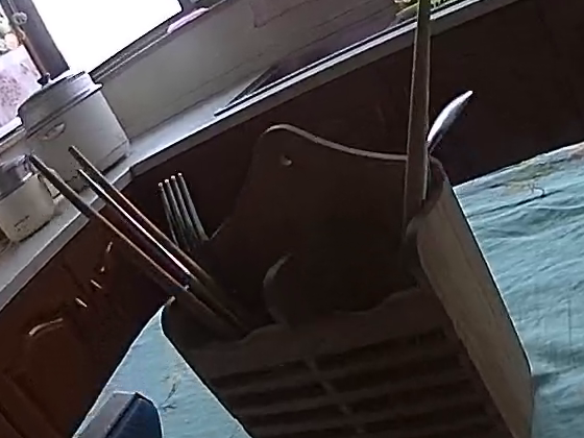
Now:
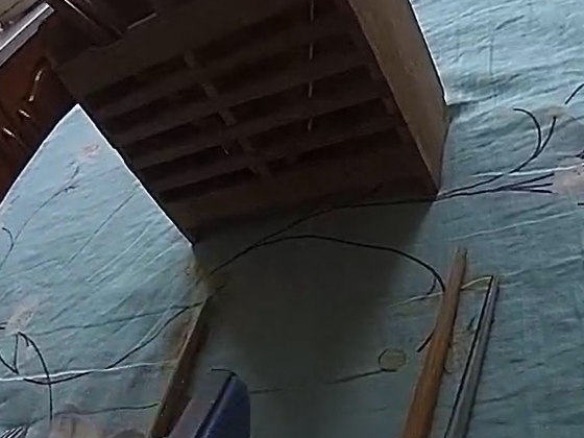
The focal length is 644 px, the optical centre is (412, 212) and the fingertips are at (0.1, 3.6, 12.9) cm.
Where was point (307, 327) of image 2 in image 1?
out of view
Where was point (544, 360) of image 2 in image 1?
out of view
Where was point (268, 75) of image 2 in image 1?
[382, 382]
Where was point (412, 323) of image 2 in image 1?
out of view
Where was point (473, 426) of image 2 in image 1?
out of view
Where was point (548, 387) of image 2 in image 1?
out of view
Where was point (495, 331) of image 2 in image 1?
out of view
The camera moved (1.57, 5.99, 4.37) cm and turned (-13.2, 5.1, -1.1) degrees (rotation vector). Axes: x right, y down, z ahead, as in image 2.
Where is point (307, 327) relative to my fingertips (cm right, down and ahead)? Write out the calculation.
Same point in image 1: out of view, so can't triangulate
Depth by eye ≈ 22.6 cm
Right of the camera = (x − centre x) × depth / focal length = (307 − 412) × 22.6 / 644 = -3.7 cm
Down from the camera = (y − centre y) × depth / focal length = (327 − 212) × 22.6 / 644 = 4.0 cm
Offset = (right, down, depth) − fingertips = (-3.7, 4.0, 22.6) − (0.1, 3.6, 12.9) = (-3.8, 0.4, 9.7) cm
Between the fingers? no
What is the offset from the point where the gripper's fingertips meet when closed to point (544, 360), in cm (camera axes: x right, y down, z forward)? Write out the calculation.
Same point in image 1: out of view, so can't triangulate
Depth by eye ≈ 17.8 cm
Right of the camera ≈ 3.8 cm
Down from the camera ≈ 4.2 cm
Offset = (right, down, depth) − fingertips = (3.8, 4.2, 17.8) − (0.1, 3.6, 12.9) = (3.7, 0.6, 4.9) cm
Between the fingers? no
